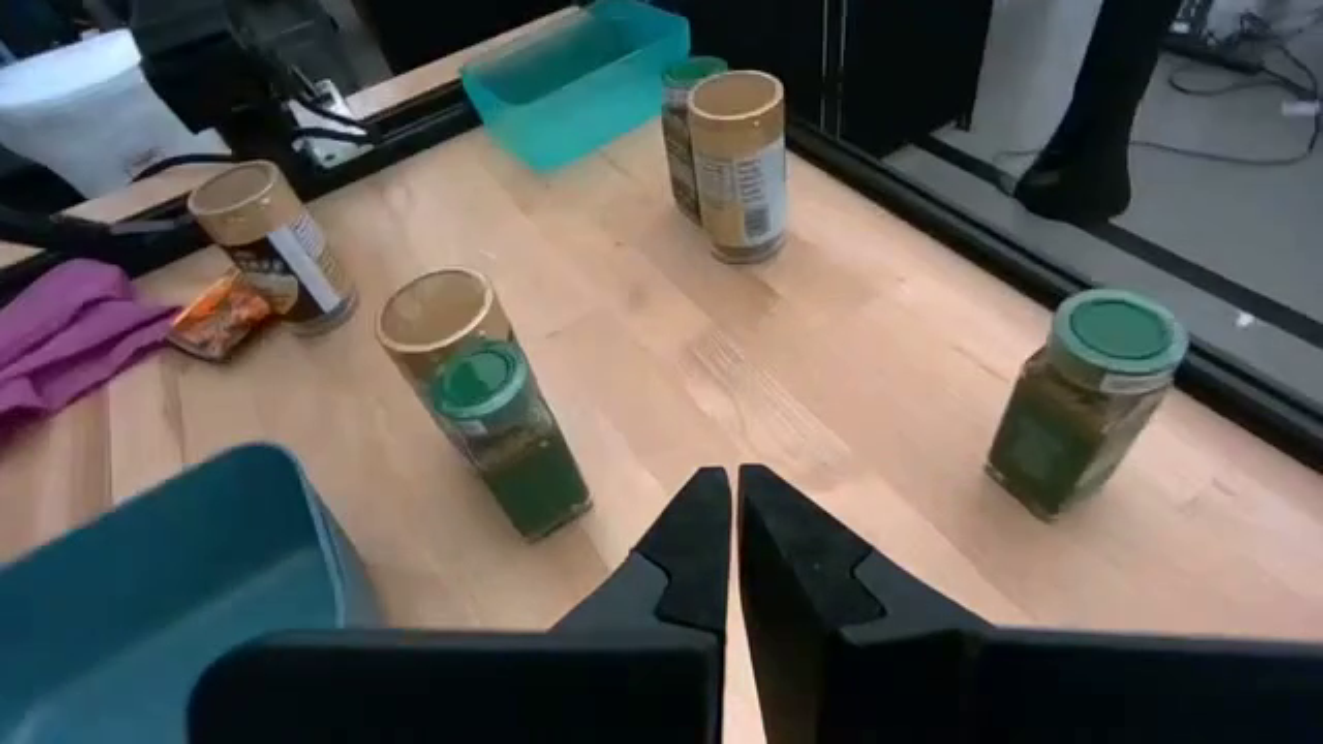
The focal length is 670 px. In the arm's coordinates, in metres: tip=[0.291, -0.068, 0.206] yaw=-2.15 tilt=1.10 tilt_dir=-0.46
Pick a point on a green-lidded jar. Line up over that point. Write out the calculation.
Green-lidded jar: pixel (1096, 379)
Spot straight below the gripper: below the picture
Error right in the picture ≈ 0.127 m
Error up in the picture ≈ 0.107 m
Picture right, in the arm's axes = (cos(yaw), sin(yaw)) = (cos(-2.15), sin(-2.15)) = (-0.547, -0.837)
Picture up, in the arm's axes = (-sin(yaw), cos(yaw)) = (0.837, -0.547)
Move = error right × picture right + error up × picture up = 0.127 × (-0.547, -0.837) + 0.107 × (0.837, -0.547) = (0.020, -0.165) m
Goal = tip + move = (0.291, -0.068) + (0.020, -0.165) = (0.311, -0.233) m
Distance to move = √(0.020² + (-0.165)²) = 0.166 m
Already lined up (within 0.02 m)? 0.166 ≥ 0.02, so no
